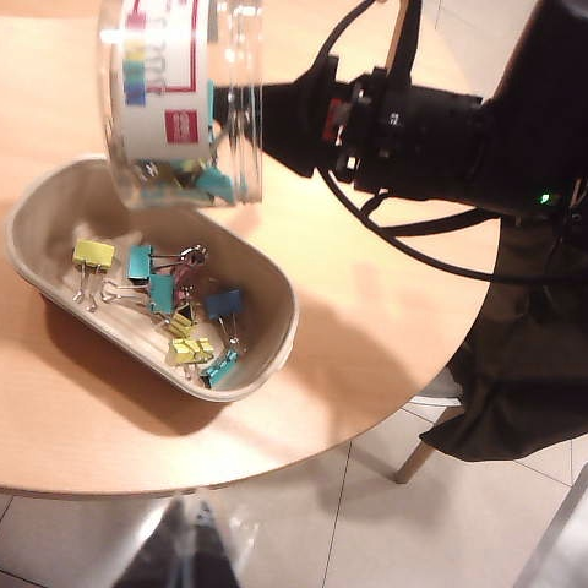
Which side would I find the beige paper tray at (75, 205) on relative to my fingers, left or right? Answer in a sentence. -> From the hand's current position, the beige paper tray at (75, 205) is to the left.
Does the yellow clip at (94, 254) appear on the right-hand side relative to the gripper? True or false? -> false
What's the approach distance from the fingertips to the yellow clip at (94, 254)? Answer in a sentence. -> Counting only the direction the gripper points, the yellow clip at (94, 254) is ahead of the jaw tips by 27.9 centimetres.
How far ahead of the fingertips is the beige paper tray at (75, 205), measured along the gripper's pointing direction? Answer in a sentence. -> Measured along the approach axis, the fingertips are short of the beige paper tray at (75, 205) by 29.5 centimetres.
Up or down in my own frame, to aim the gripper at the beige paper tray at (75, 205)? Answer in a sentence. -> To aim directly at the beige paper tray at (75, 205), the end effector must shift, in its own frame, down.
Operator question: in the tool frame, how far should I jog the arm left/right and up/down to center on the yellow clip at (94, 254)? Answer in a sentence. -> To center the yellow clip at (94, 254) on the tool axis, the gripper moves 9.2 centimetres to the left and 7.9 centimetres down.
